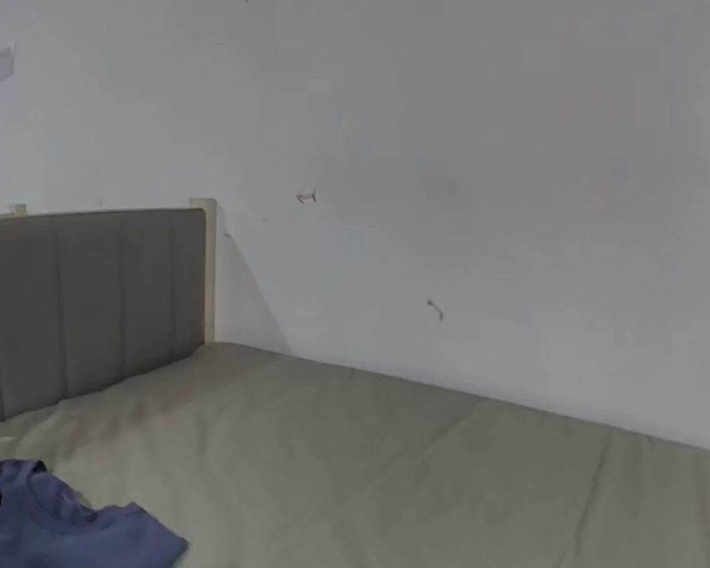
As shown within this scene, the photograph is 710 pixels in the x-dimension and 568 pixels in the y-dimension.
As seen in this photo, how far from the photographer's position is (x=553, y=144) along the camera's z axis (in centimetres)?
94.9

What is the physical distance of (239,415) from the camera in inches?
31.42

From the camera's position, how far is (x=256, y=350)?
1.20m

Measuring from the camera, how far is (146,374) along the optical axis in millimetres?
955

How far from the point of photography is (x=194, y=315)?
1162 mm

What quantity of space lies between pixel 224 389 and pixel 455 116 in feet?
2.45

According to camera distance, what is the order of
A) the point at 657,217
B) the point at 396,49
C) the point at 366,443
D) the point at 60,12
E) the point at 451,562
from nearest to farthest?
the point at 451,562, the point at 366,443, the point at 657,217, the point at 396,49, the point at 60,12

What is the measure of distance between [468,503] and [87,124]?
4.982 feet

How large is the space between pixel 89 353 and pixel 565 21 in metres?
1.19

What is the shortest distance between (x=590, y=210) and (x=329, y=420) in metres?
0.67

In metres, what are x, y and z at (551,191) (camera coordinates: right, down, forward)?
(0.407, -0.199, 0.961)

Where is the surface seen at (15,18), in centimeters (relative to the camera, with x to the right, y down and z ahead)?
(-125.9, -115.8, 146.1)

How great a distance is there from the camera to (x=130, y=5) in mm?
1263

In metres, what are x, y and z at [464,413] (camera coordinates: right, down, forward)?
(0.221, 0.245, 0.923)

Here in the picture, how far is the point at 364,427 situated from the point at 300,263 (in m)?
0.49

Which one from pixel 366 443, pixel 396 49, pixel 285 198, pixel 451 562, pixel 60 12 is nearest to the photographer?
pixel 451 562

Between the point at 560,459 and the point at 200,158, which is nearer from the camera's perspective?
the point at 560,459

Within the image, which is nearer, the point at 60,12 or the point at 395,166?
the point at 395,166

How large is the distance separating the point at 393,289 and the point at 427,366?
7.46 inches

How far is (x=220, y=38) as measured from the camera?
117.6cm

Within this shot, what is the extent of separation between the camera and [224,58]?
1.18 metres

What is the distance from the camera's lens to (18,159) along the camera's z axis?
5.037 ft
